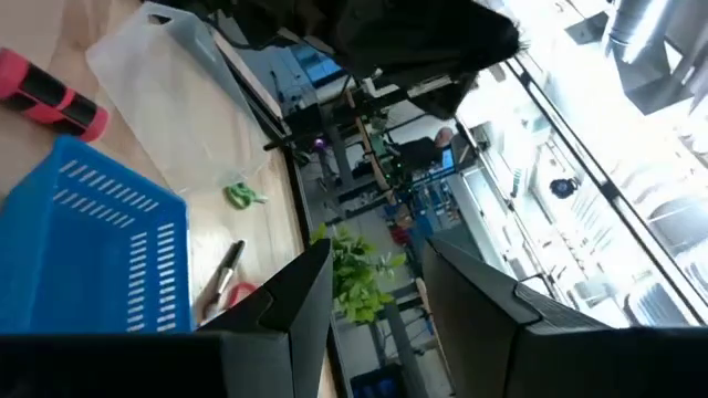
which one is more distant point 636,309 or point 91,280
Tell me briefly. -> Probably point 636,309.
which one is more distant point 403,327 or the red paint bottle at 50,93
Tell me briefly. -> Probably point 403,327.
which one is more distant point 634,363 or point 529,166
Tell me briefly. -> Probably point 529,166.
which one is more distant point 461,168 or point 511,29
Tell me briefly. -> Probably point 461,168.
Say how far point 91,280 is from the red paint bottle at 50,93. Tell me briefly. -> About 0.5 ft, straight-line.
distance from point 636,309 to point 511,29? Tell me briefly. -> roughly 12.4 ft
